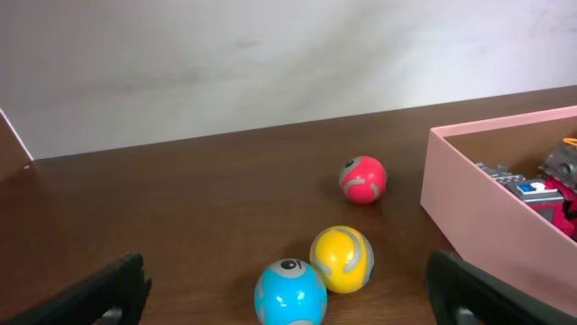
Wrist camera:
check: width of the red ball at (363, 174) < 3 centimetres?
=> no
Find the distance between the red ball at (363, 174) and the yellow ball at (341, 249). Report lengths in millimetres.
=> 124 millimetres
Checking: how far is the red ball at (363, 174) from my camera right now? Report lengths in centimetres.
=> 34.8 centimetres
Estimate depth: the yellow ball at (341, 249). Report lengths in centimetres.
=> 24.9 centimetres
